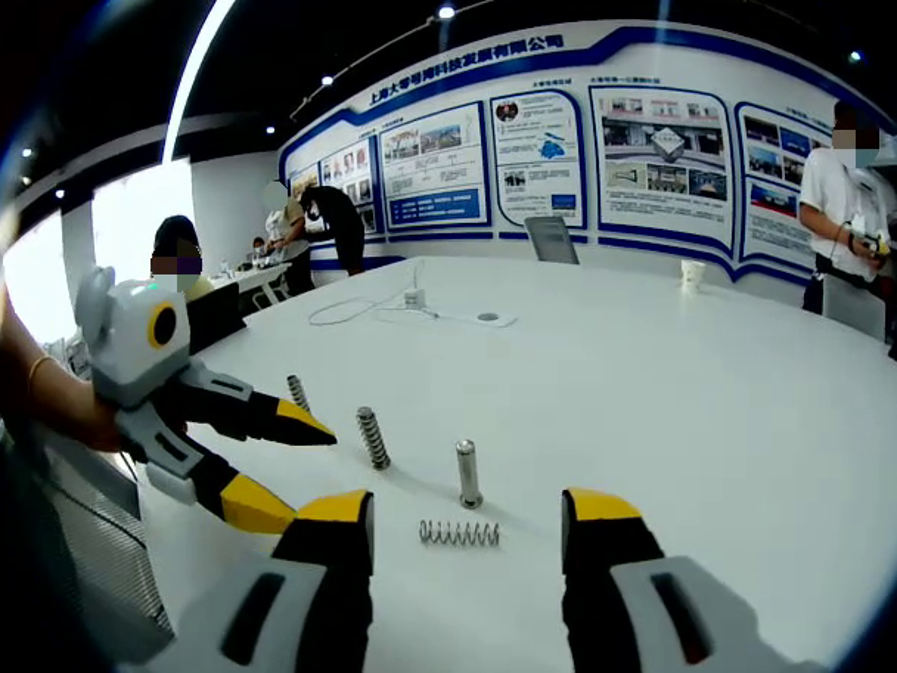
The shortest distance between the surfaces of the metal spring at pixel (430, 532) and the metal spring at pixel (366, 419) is 2.6 inches.
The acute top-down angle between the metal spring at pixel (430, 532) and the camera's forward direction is 80°.
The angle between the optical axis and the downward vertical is 67°.
